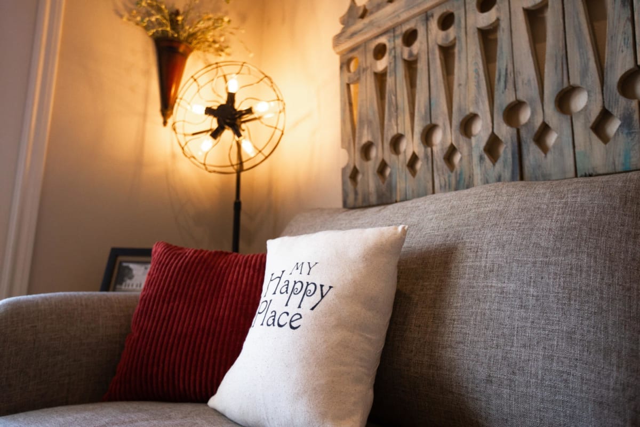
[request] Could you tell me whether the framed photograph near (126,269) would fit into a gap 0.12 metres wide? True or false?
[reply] false
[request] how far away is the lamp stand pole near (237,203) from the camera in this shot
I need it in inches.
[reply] about 99.5 inches
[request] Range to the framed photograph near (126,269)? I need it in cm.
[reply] about 232.9 centimetres
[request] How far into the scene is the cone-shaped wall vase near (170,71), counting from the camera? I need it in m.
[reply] about 2.563 metres
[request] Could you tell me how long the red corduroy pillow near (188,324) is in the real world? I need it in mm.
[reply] about 452 millimetres
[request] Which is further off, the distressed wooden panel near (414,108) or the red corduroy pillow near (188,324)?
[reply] the distressed wooden panel
